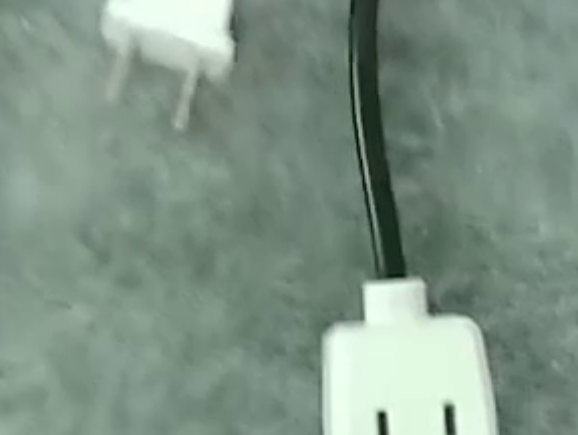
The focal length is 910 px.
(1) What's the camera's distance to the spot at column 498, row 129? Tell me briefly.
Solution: Looks like 184mm.
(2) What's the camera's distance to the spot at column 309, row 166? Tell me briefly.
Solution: Looks like 180mm.
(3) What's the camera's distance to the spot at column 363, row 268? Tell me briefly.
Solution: Looks like 178mm.
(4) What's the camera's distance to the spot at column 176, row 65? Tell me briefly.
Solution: Looks like 178mm.
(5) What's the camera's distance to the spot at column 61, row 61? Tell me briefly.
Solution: Looks like 178mm.
